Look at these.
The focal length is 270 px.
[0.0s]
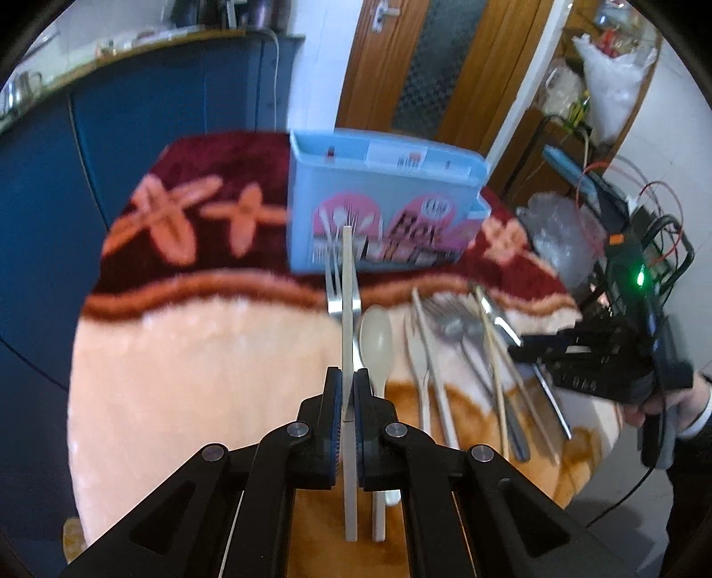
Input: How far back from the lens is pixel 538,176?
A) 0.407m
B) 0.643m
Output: B) 0.643m
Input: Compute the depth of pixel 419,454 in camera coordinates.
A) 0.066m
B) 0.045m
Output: A) 0.066m
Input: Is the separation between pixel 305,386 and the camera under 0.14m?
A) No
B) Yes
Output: A) No
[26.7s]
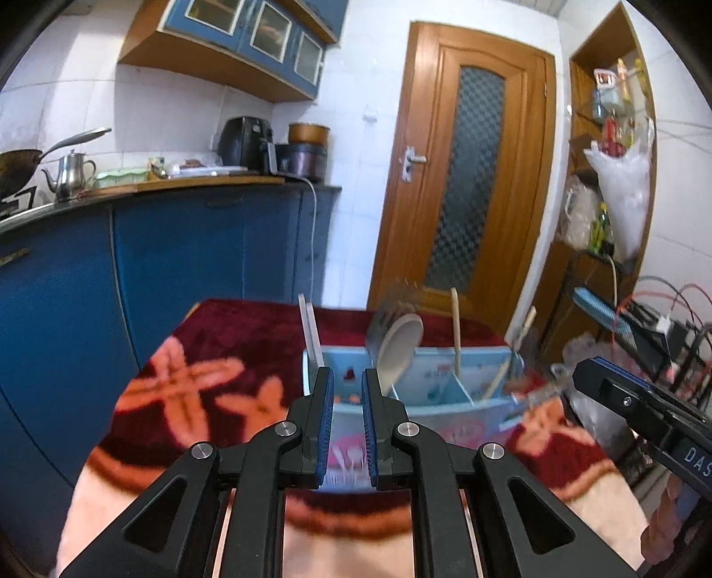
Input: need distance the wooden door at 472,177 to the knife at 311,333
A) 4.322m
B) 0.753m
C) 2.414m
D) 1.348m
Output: D) 1.348m
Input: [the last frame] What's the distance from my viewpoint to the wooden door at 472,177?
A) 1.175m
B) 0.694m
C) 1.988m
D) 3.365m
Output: A) 1.175m
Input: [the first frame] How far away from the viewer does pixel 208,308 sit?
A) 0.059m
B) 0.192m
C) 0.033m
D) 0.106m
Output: B) 0.192m
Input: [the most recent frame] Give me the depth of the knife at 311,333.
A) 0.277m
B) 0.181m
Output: B) 0.181m
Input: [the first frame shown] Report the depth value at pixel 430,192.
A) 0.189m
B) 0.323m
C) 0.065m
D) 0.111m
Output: A) 0.189m
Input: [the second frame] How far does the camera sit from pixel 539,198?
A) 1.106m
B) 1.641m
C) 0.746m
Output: A) 1.106m
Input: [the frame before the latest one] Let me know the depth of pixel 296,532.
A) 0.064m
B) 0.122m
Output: B) 0.122m
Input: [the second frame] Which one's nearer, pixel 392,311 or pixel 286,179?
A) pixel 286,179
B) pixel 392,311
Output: B) pixel 392,311
